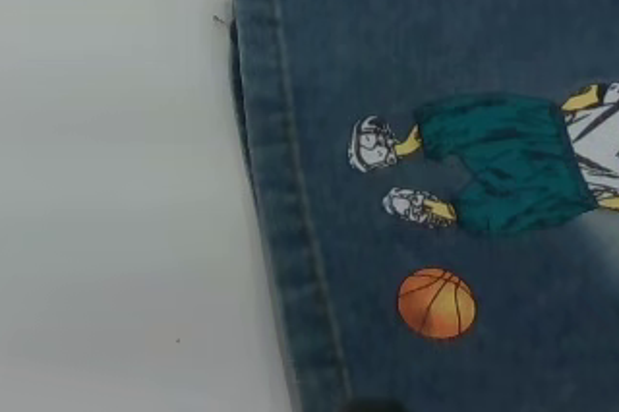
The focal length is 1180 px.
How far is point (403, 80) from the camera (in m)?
0.474
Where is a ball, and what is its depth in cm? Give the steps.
Location: (436, 300)
Opposite edges: (399, 304), (474, 304)
Apparent span = 474 - 399 = 75 px
Physical span: about 2.7 cm
Distance = focal length * physical span / apparent span = 1180 * 2.7 / 75 = 42.5 cm
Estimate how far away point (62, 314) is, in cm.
44.4
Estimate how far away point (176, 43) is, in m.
0.502
